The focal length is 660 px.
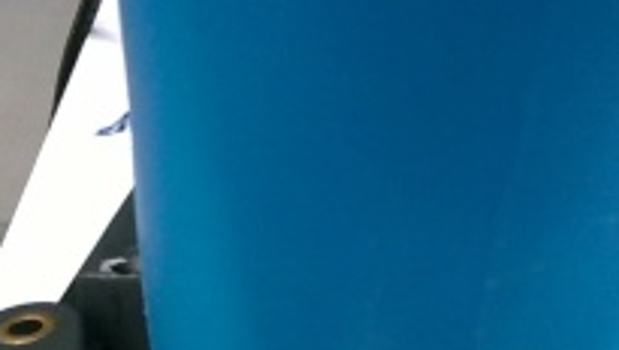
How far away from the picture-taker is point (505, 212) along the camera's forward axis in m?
0.048

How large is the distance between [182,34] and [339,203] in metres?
0.017

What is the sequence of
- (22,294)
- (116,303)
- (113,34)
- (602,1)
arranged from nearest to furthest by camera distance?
(602,1) < (116,303) < (22,294) < (113,34)

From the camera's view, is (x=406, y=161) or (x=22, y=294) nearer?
(x=406, y=161)

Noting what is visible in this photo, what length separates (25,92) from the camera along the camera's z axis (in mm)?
1486

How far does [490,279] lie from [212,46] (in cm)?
2.7

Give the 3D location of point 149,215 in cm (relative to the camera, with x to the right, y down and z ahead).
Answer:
(-1.5, 0.4, 6.1)

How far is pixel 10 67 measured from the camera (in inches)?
61.26

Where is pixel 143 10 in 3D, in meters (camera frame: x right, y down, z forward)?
(-0.013, -0.012, 0.049)

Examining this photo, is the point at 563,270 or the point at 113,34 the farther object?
the point at 113,34

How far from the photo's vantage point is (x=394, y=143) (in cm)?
4.6

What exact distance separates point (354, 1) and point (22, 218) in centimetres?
27.6

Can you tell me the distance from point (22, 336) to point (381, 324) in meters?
0.046

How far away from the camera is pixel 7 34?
65.43 inches

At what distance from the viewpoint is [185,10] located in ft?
0.150

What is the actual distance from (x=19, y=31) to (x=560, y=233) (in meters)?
1.846

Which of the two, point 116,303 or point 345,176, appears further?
point 116,303

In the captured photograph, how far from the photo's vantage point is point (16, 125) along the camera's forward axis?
4.586ft

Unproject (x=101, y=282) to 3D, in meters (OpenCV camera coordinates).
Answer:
(-0.027, 0.014, 0.083)

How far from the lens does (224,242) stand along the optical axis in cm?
5.4

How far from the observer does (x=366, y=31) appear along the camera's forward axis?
0.042 m

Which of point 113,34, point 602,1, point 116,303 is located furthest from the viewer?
point 113,34
